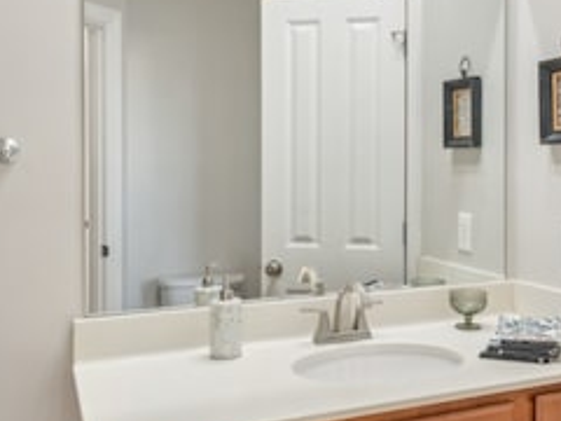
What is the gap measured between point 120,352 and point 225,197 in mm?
452

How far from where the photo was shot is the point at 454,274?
6.97 ft

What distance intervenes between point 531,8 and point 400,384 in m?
1.19

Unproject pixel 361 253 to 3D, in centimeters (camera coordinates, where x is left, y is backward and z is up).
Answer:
(-24, -206, -12)

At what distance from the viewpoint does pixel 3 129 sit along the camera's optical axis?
5.57 feet

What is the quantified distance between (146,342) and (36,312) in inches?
10.0

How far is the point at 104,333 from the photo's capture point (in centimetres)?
178

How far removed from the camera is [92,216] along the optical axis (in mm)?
1788

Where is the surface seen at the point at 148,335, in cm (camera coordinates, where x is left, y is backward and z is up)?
(30, -182, -29)

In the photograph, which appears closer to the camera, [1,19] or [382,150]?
[1,19]

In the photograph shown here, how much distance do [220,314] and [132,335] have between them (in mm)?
215

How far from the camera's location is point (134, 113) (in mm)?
1829

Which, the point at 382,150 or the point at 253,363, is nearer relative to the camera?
the point at 253,363

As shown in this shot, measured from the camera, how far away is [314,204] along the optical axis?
2.00 meters

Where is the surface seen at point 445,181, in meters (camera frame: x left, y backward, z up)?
(-0.50, -2.12, 0.09)

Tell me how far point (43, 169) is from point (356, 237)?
2.73 feet

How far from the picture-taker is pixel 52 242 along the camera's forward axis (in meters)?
1.75

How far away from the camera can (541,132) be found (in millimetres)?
1955

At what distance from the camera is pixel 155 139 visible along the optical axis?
1856 millimetres

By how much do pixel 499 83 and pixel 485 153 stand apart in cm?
22
